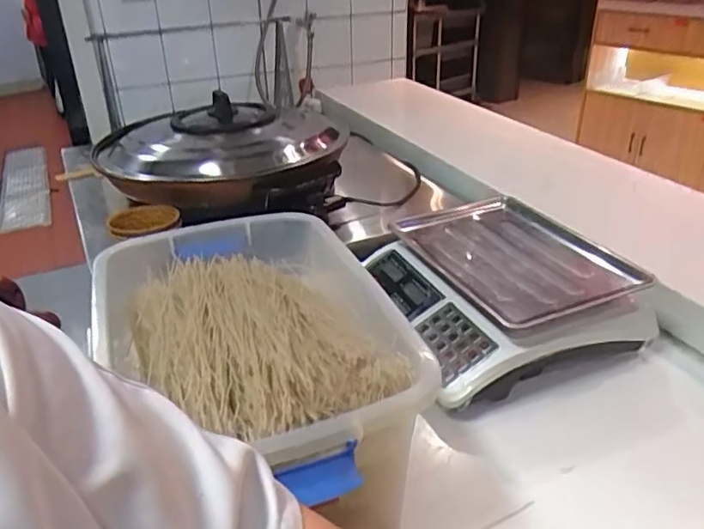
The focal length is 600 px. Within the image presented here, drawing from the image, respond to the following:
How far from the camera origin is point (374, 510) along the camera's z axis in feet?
1.76

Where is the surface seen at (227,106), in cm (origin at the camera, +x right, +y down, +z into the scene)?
(-25.3, -32.1, 122.6)

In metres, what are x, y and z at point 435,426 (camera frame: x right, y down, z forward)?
(0.103, 0.200, 0.743)

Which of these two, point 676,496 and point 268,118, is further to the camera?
point 268,118

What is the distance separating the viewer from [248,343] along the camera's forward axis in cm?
54.2

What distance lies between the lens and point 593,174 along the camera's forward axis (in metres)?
1.23

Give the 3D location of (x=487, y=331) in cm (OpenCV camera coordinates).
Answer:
(17.1, 8.5, 75.9)

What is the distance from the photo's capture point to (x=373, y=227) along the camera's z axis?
122.0 centimetres

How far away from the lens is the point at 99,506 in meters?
0.27

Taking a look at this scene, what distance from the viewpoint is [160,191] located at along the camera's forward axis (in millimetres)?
1100

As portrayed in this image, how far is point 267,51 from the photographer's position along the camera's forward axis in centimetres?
169.6

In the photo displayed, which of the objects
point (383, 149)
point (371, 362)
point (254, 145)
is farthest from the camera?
point (383, 149)

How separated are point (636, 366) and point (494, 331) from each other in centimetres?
21.8

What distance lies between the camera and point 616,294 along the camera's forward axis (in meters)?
0.78

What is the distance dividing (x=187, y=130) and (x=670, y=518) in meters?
1.04

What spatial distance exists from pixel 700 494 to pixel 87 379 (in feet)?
2.12

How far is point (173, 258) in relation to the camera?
2.384 feet

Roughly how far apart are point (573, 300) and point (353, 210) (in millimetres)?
552

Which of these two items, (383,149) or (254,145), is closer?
(254,145)

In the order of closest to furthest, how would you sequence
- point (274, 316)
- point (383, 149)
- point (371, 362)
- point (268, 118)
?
point (371, 362), point (274, 316), point (268, 118), point (383, 149)

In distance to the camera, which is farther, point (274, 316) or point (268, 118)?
point (268, 118)

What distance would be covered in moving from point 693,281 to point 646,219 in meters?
0.15

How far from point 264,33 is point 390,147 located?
0.52 meters
